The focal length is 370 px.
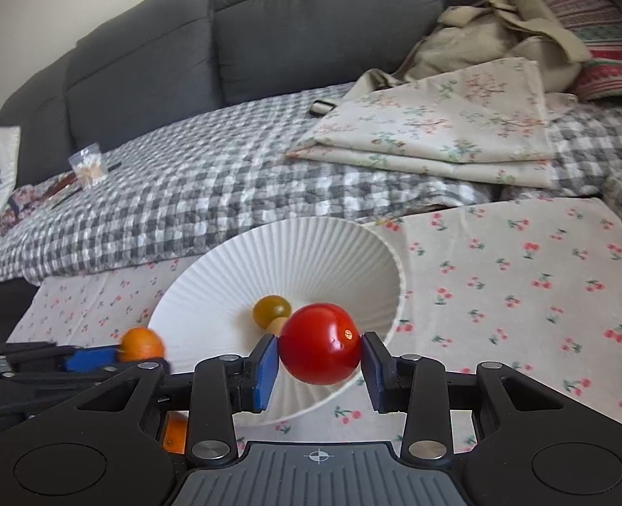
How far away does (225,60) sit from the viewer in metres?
0.830

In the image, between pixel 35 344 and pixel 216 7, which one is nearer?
pixel 35 344

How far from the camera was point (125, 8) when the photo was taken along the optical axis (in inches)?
37.57

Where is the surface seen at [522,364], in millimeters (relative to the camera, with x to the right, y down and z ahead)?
(140, 75, 211)

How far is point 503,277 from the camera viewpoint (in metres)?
0.270

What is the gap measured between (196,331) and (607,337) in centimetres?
32.3

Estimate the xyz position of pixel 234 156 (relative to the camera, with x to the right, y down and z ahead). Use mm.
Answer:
(-110, -138, 512)

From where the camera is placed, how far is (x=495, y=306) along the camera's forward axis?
255 mm

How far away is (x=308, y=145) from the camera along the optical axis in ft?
1.392

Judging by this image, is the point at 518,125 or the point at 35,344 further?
the point at 518,125

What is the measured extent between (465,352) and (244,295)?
0.199 metres

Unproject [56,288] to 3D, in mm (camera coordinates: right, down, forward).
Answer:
(-416, 57, 500)

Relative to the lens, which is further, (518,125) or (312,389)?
(518,125)

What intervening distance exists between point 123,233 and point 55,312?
0.164 m

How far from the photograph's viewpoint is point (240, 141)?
1.830 ft

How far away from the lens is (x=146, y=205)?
478 mm

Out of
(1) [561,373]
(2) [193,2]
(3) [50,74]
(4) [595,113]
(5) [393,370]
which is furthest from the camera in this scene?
(3) [50,74]

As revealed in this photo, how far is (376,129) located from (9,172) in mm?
1323

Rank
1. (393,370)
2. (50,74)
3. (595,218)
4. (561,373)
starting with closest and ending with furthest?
(393,370), (561,373), (595,218), (50,74)

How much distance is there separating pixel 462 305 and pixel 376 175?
181 millimetres

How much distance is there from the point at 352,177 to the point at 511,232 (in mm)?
181

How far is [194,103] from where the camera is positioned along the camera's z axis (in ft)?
2.871

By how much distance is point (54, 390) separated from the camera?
13.9 cm
